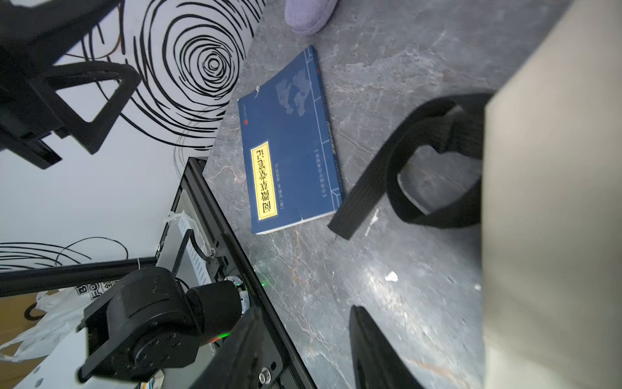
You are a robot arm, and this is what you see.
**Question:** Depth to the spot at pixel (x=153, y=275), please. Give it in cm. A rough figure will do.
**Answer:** That's 23 centimetres.

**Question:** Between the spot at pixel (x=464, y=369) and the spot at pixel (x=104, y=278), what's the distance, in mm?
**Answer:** It's about 650 millimetres.

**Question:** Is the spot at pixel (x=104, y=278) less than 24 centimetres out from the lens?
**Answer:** no

